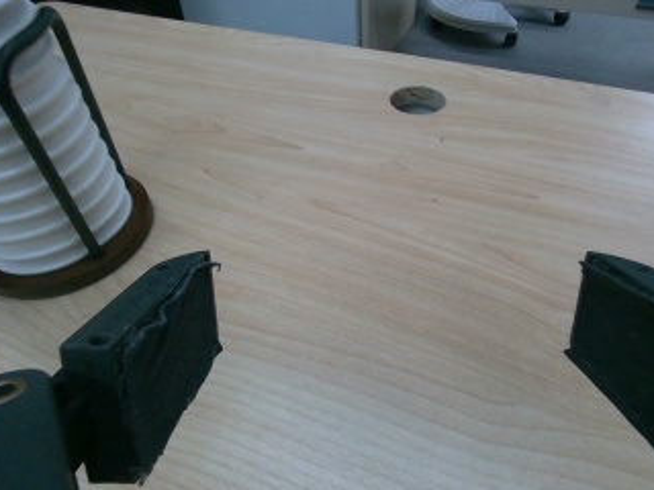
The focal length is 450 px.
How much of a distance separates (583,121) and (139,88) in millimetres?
399

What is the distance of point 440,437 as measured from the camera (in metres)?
0.190

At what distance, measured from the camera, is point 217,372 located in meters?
0.221

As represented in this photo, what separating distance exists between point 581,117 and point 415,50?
171.7cm

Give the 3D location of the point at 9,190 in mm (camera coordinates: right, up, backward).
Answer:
(-153, 26, -223)

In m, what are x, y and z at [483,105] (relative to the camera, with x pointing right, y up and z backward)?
(0.137, 0.122, -0.379)

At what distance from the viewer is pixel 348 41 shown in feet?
5.321

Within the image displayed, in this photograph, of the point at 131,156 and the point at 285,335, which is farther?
the point at 131,156

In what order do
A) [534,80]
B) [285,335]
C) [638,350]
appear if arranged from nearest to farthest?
1. [638,350]
2. [285,335]
3. [534,80]

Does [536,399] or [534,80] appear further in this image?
[534,80]

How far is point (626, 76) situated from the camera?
5.397ft

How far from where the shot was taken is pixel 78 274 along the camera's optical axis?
0.848 feet

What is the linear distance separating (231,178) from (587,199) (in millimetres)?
249

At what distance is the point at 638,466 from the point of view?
0.176m

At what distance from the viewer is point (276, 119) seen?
1.248 ft

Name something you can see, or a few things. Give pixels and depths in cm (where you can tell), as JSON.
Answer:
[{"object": "wire bars", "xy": [50, 131]}, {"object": "worktop", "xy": [417, 99], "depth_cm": 39.2}]

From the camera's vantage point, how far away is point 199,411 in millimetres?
208

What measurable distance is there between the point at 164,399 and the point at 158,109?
378 mm
